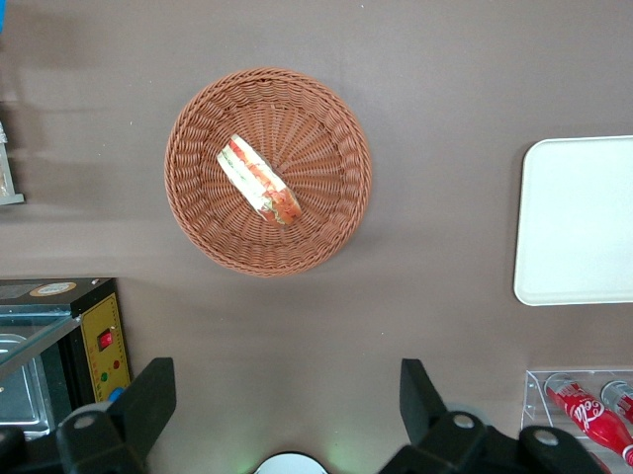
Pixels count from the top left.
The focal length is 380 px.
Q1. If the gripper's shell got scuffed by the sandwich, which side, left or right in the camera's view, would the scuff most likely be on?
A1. left

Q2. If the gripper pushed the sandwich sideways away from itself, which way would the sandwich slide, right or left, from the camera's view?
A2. left

